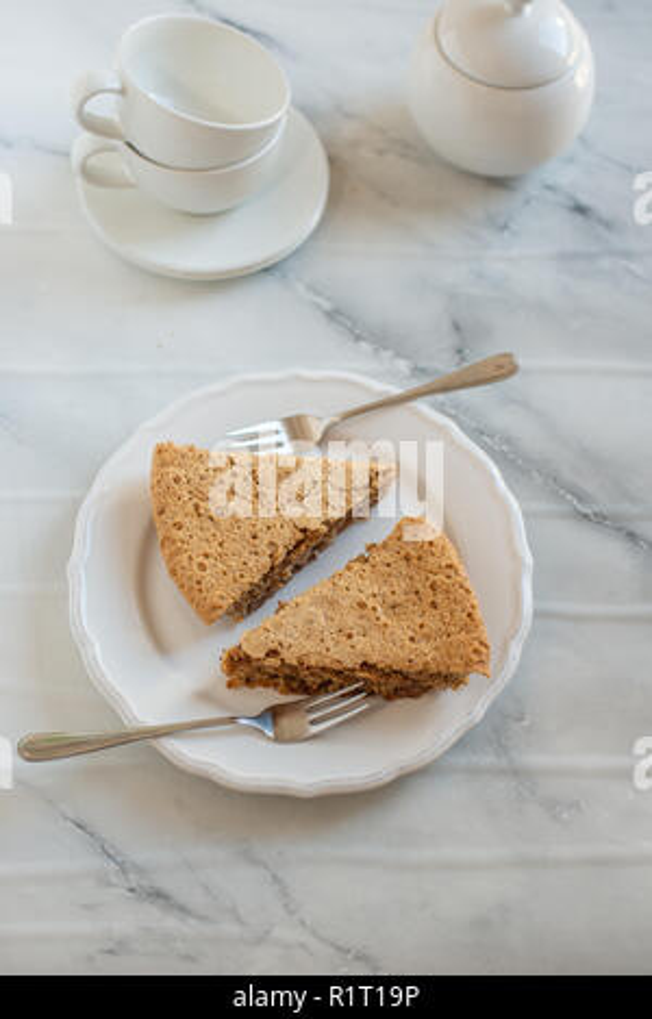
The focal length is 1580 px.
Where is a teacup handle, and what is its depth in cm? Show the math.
Position in the image: (88, 94)
Edge pixels: (90, 72), (105, 137)
Apparent size = √((105 − 90)² + (137 − 72)²) = 67 px
Actual size ≈ 3.2 cm
Distance = focal length × actual size / apparent size = 1580 × 3.2 / 67 = 75.5 cm
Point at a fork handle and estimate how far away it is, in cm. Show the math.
Position in the image: (103, 739)
Edge pixels: (18, 750), (235, 720)
Apparent size = √((235 − 18)² + (750 − 720)²) = 219 px
Actual size ≈ 9.4 cm
Distance = focal length × actual size / apparent size = 1580 × 9.4 / 219 = 67.8 cm
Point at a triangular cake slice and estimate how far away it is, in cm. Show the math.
Position in the image: (372, 624)
Edge pixels: (224, 670), (474, 596)
Apparent size = √((474 − 224)² + (670 − 596)²) = 261 px
Actual size ≈ 11.7 cm
Distance = focal length × actual size / apparent size = 1580 × 11.7 / 261 = 70.8 cm
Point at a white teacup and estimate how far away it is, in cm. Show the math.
Position in the image: (187, 94)
Edge pixels: (74, 87), (290, 96)
Apparent size = √((290 − 74)² + (96 − 87)²) = 216 px
Actual size ≈ 10.9 cm
Distance = focal length × actual size / apparent size = 1580 × 10.9 / 216 = 79.7 cm
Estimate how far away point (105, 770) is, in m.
0.696
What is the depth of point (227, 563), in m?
0.727
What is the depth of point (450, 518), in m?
0.746
